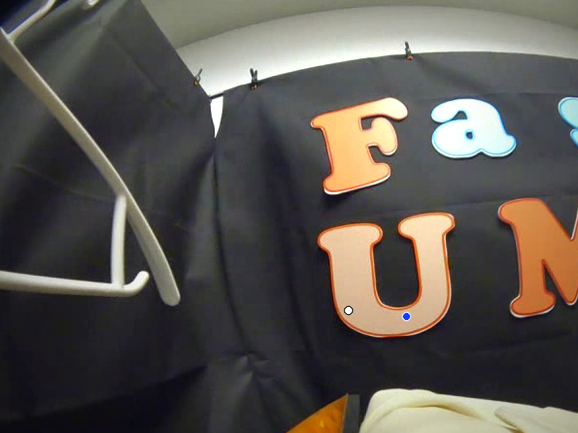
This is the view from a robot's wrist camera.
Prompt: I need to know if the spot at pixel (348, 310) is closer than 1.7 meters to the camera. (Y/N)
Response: Y

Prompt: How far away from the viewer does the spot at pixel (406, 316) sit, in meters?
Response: I'd estimate 0.616 meters.

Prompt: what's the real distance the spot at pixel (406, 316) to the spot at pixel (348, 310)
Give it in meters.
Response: Approximately 0.139 meters.

